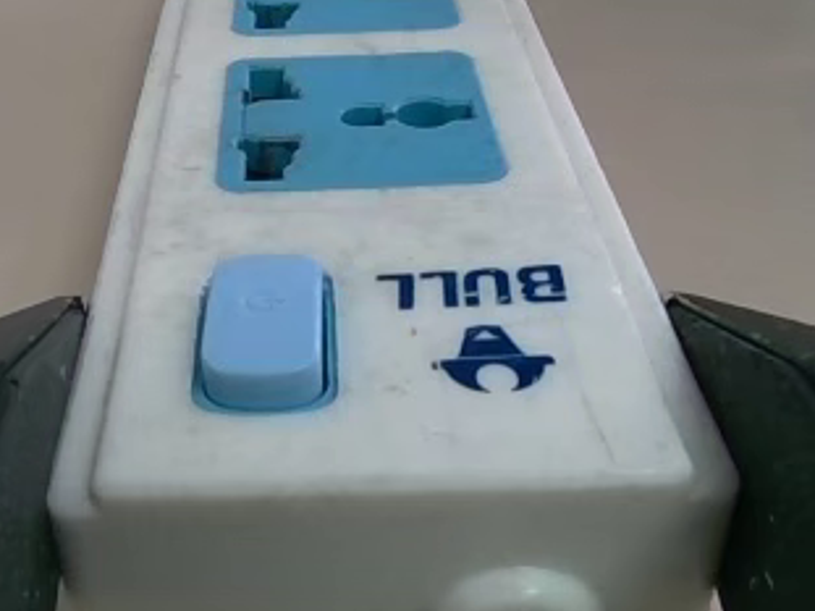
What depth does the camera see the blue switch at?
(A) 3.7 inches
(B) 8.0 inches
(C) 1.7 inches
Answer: A
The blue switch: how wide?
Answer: 0.5 inches
